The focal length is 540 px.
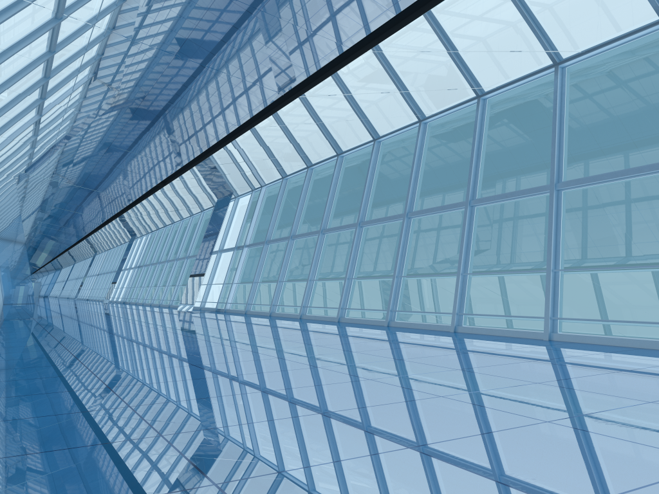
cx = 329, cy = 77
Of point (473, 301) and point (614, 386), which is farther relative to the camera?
point (473, 301)

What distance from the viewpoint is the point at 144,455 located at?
2715 millimetres

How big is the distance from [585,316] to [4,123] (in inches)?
1960

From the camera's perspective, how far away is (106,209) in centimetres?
2063

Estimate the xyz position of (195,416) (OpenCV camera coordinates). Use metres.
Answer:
(-0.86, 2.19, 3.52)

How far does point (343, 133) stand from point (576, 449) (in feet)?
33.2

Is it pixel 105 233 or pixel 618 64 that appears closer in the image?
pixel 105 233

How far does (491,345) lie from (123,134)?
8237 mm

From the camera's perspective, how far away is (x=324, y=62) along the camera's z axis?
24.0ft

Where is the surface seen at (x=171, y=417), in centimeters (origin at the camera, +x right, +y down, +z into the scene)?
(-101, 218, 349)

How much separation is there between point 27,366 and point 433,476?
5.53 metres

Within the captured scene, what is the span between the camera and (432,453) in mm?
2657

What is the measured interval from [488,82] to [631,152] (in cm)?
5155

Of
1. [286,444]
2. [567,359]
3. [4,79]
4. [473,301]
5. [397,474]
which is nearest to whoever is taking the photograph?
[397,474]

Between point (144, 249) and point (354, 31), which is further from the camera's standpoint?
point (144, 249)

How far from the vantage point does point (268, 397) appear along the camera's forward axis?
407 centimetres

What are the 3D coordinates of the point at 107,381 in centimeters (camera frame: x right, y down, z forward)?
(-202, 277, 496)

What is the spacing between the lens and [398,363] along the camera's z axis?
18.9ft

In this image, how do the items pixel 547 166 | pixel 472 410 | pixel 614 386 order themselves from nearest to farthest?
1. pixel 472 410
2. pixel 614 386
3. pixel 547 166

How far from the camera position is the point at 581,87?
55.3 metres

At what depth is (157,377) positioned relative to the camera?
5128 millimetres

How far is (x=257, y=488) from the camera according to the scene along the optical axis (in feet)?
7.33

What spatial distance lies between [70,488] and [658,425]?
3063 millimetres
